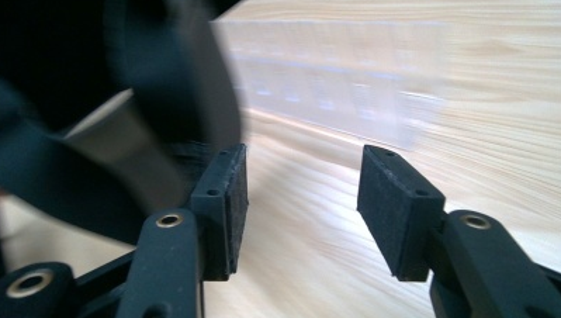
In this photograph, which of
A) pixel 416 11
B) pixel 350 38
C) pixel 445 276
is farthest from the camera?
pixel 416 11

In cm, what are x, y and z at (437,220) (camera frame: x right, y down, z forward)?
(3.8, 1.5, 7.4)

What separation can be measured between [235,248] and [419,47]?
0.800 feet

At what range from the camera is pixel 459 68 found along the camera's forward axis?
0.28 meters

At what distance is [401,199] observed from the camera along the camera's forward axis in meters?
0.08

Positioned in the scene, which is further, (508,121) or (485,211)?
(508,121)

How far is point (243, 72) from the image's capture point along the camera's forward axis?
0.30 meters

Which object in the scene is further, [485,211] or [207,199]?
[485,211]

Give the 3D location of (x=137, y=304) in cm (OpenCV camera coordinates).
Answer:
(-2.3, 2.4, 4.9)

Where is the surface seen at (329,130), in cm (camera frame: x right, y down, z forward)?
(4.4, -2.6, 27.3)

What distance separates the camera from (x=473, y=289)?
5.6cm

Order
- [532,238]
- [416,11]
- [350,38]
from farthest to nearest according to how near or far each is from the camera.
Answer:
[416,11] → [350,38] → [532,238]

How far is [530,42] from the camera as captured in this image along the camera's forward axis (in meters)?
0.27

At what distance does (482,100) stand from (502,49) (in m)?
0.07

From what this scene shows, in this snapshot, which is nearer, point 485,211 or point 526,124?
point 485,211

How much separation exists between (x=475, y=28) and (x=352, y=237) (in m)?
0.26

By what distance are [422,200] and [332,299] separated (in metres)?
0.13

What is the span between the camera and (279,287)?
0.19m

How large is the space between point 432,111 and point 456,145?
0.04m

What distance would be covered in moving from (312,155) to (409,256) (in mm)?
183

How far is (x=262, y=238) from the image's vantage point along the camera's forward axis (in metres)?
0.22

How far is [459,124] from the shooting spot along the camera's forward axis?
0.23 metres

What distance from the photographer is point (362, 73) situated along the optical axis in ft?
0.67
